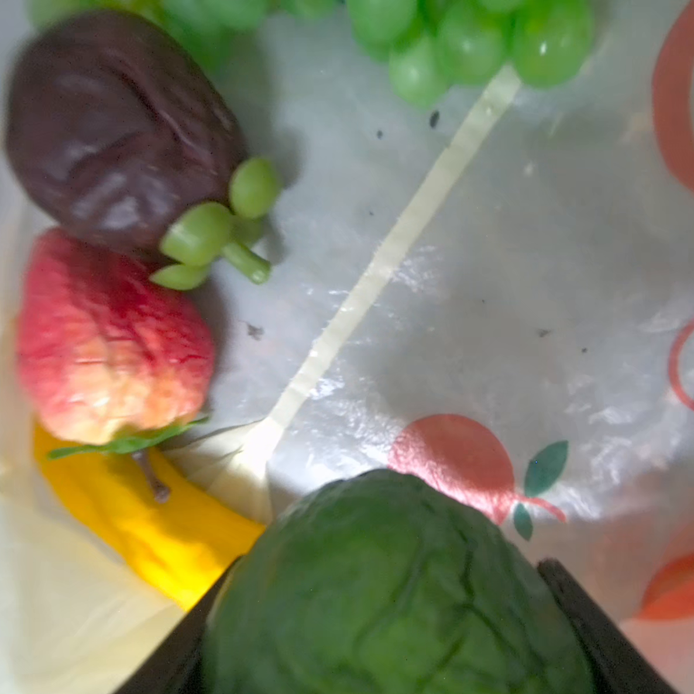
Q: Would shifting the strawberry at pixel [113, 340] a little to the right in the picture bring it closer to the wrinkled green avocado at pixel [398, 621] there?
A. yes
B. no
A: A.
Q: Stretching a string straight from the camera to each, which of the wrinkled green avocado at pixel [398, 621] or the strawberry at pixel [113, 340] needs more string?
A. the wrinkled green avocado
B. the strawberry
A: B.
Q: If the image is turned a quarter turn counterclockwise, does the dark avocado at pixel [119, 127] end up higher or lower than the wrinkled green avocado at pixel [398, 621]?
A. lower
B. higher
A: A.
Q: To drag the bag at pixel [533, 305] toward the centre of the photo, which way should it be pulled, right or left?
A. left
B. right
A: A.
